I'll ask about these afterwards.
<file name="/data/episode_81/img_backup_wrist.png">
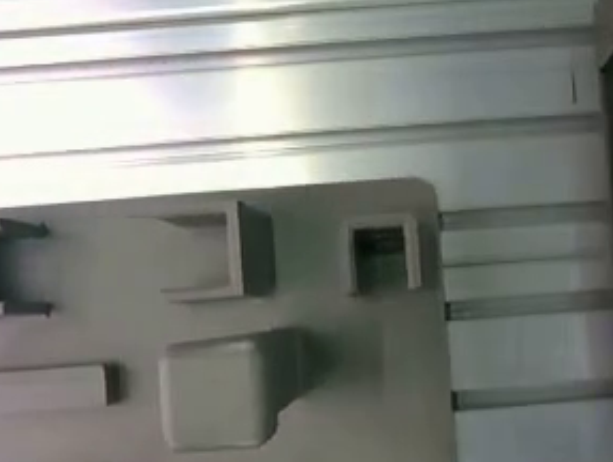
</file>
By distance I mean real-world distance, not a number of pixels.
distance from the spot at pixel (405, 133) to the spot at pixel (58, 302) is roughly 0.167 m
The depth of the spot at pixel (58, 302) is 0.384 m.
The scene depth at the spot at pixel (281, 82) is 0.386 m.
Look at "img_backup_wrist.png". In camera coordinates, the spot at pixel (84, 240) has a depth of 0.384 m.
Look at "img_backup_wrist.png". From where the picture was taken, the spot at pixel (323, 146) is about 0.382 m away.
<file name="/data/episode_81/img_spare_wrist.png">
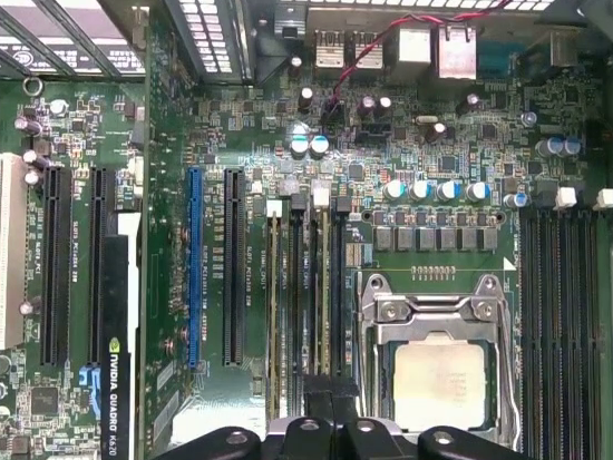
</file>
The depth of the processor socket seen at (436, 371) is 0.206 m.
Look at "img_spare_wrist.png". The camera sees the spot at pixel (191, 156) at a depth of 0.210 m.
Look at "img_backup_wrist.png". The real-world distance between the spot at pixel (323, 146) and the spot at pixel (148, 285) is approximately 0.097 m.
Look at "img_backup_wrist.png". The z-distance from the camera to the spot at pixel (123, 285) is 0.380 m.
